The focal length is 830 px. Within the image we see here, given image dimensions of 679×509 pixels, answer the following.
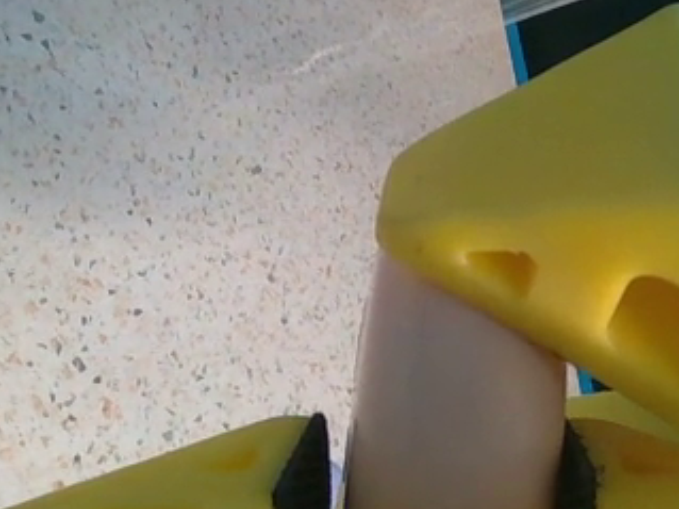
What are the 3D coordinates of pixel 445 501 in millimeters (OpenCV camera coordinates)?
(10, 22, 77)

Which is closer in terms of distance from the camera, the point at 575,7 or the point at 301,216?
the point at 301,216

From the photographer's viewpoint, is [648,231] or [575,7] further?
[575,7]

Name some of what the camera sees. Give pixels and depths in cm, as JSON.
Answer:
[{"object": "pink charging case", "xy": [454, 478], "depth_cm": 7.7}]

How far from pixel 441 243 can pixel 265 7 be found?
32.2 centimetres

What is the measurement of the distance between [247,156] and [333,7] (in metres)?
0.136

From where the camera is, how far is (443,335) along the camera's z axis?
0.251ft

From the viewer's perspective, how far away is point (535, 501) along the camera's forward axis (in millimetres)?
78

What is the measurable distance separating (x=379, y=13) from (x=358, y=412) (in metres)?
0.431

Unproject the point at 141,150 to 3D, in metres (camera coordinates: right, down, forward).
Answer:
(-0.066, -0.036, 0.286)

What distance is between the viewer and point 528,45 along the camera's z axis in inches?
30.54

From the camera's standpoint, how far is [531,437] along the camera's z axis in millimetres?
77

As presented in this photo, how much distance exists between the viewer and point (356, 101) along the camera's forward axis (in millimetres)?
432

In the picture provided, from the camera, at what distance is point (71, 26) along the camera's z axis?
26.9cm

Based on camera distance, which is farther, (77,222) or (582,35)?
(582,35)

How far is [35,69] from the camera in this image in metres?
0.253

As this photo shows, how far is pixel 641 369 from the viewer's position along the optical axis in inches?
2.78

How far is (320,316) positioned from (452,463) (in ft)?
0.926
